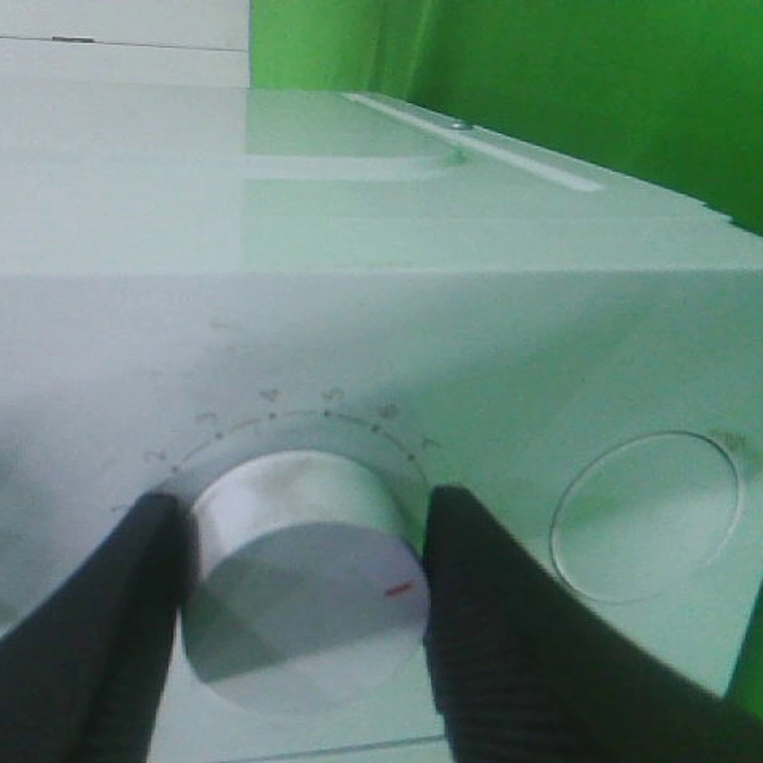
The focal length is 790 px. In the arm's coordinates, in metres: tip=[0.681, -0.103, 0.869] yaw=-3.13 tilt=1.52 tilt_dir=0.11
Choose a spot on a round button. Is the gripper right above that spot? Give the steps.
Round button: pixel (650, 511)
Going straight down, the gripper lands at: (296, 559)
Offset right in the picture ≈ -0.007 m (measured in the arm's xy plane; from this camera angle, the point appears right of the landing spot)
Offset up in the picture ≈ 0.002 m
Picture right, in the arm's axes = (cos(yaw), sin(yaw)) = (cos(-3.13), sin(-3.13)) = (-1.000, -0.012)
Picture up, in the arm's axes = (-sin(yaw), cos(yaw)) = (0.012, -1.000)
Move = offset right × picture right + offset up × picture up = -0.007 × (-1.000, -0.012) + 0.002 × (0.012, -1.000) = (0.007, -0.002) m
Goal = tip + move = (0.681, -0.103) + (0.007, -0.002) = (0.688, -0.105) m
Length of the move = √(0.007² + (-0.002)²) = 0.007 m
Lined up (within 0.02 m)? 0.007 < 0.02, so yes
